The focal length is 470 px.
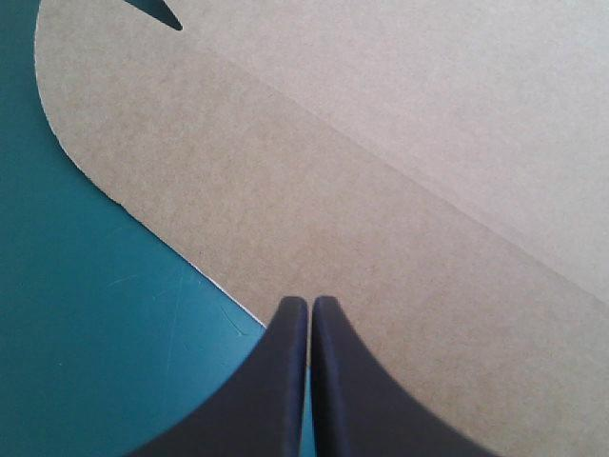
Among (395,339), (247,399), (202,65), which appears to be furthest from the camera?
(202,65)

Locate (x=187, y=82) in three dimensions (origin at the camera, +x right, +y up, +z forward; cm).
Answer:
(-7.0, 7.5, 28.5)

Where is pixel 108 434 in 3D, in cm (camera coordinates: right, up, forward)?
(-8.9, -10.4, 21.7)

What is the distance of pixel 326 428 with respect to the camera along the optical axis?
74mm

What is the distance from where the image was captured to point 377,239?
242 millimetres

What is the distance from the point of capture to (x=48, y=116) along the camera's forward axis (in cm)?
28.9

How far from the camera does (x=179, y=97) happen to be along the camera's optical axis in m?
0.282

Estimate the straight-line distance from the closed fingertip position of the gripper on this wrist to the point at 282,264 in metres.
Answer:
0.119

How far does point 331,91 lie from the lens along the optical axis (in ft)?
0.910

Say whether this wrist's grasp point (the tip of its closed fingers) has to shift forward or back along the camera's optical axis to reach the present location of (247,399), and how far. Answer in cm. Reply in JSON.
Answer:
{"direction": "back", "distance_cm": 4.9}

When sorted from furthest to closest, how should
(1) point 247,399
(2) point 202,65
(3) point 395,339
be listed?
1. (2) point 202,65
2. (3) point 395,339
3. (1) point 247,399

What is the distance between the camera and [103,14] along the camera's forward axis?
30.8 centimetres

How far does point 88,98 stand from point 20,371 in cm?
15.7

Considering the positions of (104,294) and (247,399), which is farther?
(104,294)

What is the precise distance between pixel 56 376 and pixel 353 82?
0.724 ft

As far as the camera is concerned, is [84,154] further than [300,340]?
Yes

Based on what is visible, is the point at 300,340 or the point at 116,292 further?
the point at 116,292

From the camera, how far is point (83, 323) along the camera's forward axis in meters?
0.237

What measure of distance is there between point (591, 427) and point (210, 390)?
17.0 cm

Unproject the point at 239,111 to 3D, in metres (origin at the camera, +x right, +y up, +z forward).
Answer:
(-0.038, 0.055, 0.275)

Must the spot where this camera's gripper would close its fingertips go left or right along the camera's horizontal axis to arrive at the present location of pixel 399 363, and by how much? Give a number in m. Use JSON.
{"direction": "right", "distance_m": 0.043}

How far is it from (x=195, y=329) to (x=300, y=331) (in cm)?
14.8

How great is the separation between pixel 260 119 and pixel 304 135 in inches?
1.10

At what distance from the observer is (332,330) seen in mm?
98

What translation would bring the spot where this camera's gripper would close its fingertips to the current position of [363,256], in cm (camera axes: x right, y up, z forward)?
(2.9, 0.7, 11.7)

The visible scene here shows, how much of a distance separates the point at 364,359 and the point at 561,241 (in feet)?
0.628

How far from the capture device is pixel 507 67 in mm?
277
